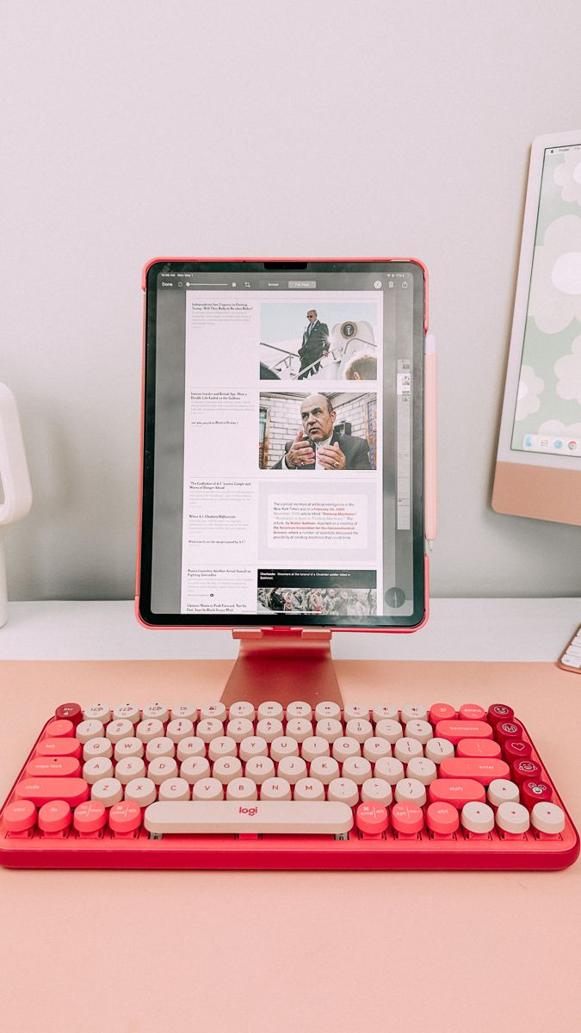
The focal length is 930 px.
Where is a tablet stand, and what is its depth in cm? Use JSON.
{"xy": [282, 666], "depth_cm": 71.1}
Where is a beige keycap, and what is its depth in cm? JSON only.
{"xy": [250, 818], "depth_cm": 52.4}
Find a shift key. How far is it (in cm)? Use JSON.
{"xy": [52, 790], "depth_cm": 54.3}
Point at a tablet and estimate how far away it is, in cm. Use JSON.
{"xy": [282, 444], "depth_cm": 70.0}
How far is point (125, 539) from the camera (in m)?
0.91
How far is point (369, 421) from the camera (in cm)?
69.6
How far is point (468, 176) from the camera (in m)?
0.83
